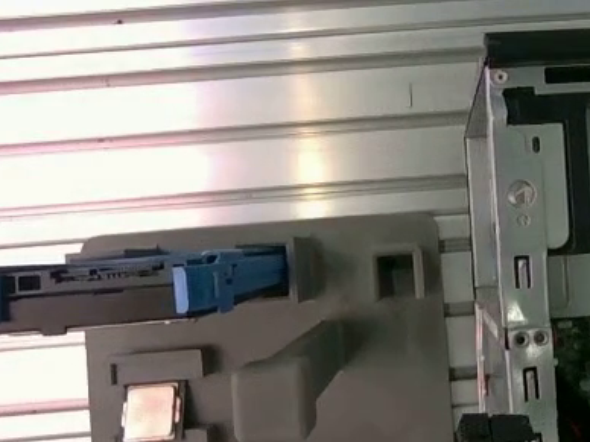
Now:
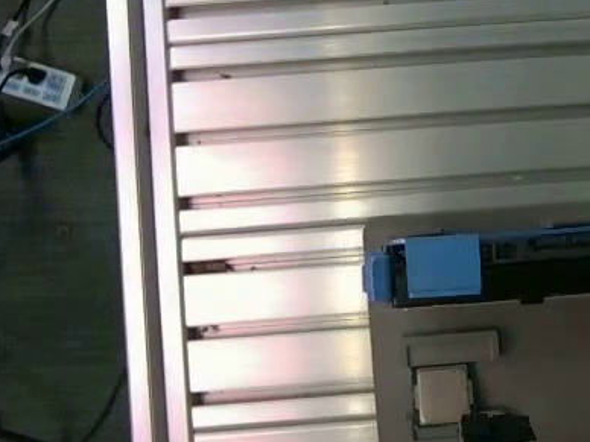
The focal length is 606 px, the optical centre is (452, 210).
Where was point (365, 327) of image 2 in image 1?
[84, 344]
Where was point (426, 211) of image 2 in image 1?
[140, 231]
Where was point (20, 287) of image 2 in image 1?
out of view
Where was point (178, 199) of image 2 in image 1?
out of view
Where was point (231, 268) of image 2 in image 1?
out of view
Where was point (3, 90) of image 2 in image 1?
out of view
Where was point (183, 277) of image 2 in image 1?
out of view
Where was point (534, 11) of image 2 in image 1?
[258, 30]
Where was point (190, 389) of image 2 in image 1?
out of view
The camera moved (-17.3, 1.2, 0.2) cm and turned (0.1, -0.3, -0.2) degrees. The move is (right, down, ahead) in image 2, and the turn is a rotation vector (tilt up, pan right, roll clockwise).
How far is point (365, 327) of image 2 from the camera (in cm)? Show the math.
Match in image 1: (84, 344)
Lens distortion: small
Without the rotation = (84, 344) rotated by (-0.1, 0.3, 0.2) degrees = (88, 343)
Parallax in x = 88 - 365 = -277 px
Pixels from centre = 88 - 452 = -364 px
Depth = (focal length * move right - pixels from centre * move ahead) / parallax = (606 * (-17.3) - (-364) * 0.2) / (-277) = (-10483.8 - (-72.8)) / (-277) = -10411 / (-277) = 37.6 cm
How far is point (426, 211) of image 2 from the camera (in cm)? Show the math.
Match in image 1: (140, 231)
Lens distortion: small
Without the rotation = (140, 231) rotated by (-0.1, 0.3, 0.2) degrees = (144, 231)
Parallax in x = 144 - 426 = -282 px
Pixels from centre = 144 - 452 = -308 px
Depth = (focal length * move right - pixels from centre * move ahead) / parallax = (606 * (-17.3) - (-308) * 0.2) / (-282) = (-10483.8 - (-61.6)) / (-282) = -10422.2 / (-282) = 37.0 cm
